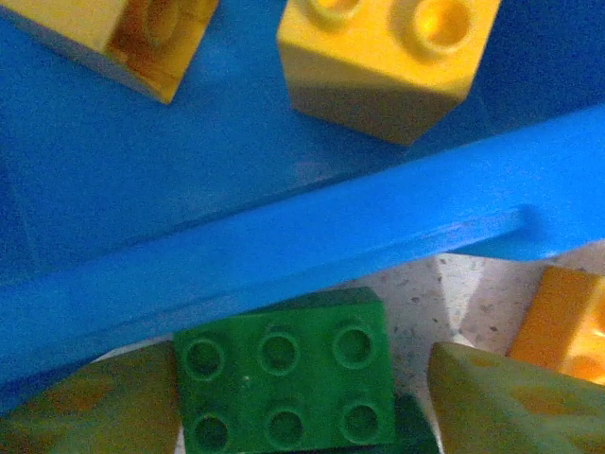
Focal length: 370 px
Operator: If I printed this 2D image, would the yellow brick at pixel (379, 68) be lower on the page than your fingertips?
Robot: no
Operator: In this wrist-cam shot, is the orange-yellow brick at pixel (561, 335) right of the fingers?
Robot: yes
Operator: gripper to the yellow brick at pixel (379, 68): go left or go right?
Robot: right
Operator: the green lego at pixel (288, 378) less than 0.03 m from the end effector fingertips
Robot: yes
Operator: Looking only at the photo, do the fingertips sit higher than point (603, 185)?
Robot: no
